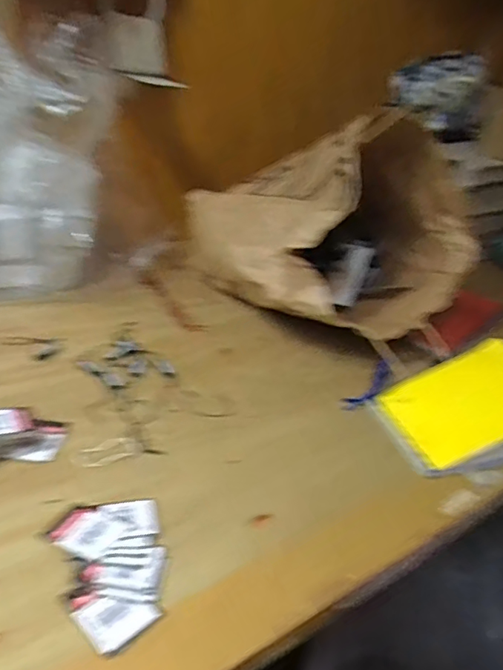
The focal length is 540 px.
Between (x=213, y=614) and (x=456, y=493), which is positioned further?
(x=456, y=493)

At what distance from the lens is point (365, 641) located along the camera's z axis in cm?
90.3

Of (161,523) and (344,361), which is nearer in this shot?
(161,523)

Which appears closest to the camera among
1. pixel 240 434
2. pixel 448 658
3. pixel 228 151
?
pixel 240 434

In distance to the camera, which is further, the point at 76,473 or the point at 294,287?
the point at 294,287

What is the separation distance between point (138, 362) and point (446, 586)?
63.2 centimetres

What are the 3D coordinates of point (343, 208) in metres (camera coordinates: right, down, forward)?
(0.091, -0.125, 0.528)

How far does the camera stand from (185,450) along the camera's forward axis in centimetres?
45.5

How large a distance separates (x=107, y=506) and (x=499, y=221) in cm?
81.8

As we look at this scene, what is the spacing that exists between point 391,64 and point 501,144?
0.527 metres

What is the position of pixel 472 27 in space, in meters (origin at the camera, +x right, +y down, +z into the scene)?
(0.350, -0.489, 0.849)

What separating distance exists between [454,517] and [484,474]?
0.069m

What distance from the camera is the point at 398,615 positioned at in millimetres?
885

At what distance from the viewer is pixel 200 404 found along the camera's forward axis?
1.684ft

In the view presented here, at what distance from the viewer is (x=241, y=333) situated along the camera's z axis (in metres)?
0.626

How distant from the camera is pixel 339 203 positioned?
0.530m

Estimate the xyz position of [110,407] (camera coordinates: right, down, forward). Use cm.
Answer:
(-13.1, 6.7, 49.6)

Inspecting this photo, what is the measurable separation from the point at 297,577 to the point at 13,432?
242 millimetres

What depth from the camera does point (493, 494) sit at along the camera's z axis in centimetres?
45.5

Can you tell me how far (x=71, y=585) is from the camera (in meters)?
0.333

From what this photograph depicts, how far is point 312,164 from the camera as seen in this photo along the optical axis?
61.7 cm

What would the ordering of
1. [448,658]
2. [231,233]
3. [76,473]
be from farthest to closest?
[448,658]
[231,233]
[76,473]

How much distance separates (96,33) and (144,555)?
0.550 m
